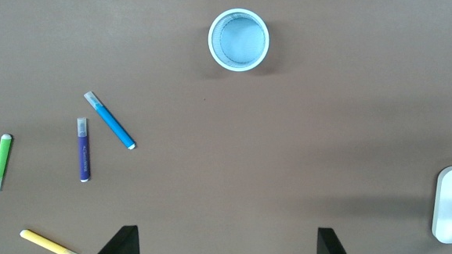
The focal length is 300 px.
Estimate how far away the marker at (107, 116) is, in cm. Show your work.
Actual size ≈ 13.5 cm
Edge pixels: (87, 93), (133, 148)
Apparent size = √((133 - 87)² + (148 - 93)²) = 72 px
Depth = focal length · actual size / apparent size = 300 · 13.5 / 72 = 56.2 cm
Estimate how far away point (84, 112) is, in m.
0.58
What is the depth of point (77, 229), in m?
0.65
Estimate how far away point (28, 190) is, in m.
0.63
